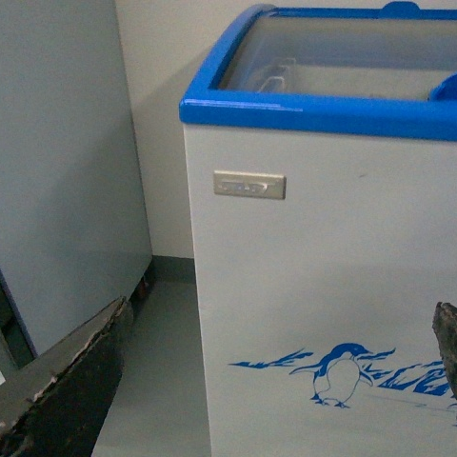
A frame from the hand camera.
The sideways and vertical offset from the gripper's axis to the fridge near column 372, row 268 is 12.2 cm right and 16.0 cm down.
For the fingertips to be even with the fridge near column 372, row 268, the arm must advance 24.8 cm.
